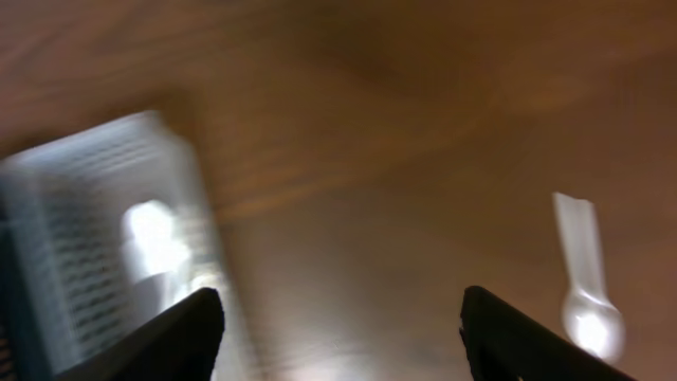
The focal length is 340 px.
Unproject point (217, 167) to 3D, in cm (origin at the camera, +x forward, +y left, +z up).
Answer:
(38.2, 13.2, 2.4)

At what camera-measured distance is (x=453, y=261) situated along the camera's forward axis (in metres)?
0.370

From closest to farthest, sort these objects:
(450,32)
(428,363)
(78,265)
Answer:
(78,265)
(428,363)
(450,32)

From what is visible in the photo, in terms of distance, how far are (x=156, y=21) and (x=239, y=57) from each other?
0.358 ft

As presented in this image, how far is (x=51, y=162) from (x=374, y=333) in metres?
0.354

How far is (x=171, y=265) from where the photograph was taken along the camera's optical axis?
373 mm

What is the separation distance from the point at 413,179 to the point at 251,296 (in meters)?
0.218

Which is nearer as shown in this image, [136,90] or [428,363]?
[428,363]

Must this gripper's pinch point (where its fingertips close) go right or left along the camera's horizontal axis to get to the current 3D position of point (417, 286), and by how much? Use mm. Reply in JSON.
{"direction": "right", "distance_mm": 88}

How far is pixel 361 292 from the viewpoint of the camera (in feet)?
1.212

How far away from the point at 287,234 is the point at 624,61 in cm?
42.4

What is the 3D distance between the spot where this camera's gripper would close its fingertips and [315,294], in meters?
0.287

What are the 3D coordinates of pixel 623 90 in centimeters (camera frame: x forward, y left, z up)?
(37.9, -32.2, 11.0)

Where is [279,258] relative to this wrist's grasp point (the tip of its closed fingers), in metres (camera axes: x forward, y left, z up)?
(0.279, 0.060, -0.041)

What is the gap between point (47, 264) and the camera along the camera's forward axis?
0.291 meters

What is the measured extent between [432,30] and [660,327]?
1.321 ft

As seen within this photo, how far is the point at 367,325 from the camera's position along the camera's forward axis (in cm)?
36.7

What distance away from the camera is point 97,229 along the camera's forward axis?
358mm

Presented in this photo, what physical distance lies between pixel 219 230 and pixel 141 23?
10.17 inches

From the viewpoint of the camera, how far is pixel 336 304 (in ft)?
1.211

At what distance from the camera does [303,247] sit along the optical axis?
37.4 centimetres

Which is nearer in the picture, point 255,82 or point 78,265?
point 78,265

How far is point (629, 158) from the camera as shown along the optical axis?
0.374 meters

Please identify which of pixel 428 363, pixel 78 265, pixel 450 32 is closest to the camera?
pixel 78 265

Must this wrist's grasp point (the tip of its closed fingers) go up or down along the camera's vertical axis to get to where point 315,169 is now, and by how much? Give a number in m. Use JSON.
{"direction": "up", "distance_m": 0.056}

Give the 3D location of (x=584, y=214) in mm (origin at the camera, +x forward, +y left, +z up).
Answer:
(370, -271, -28)
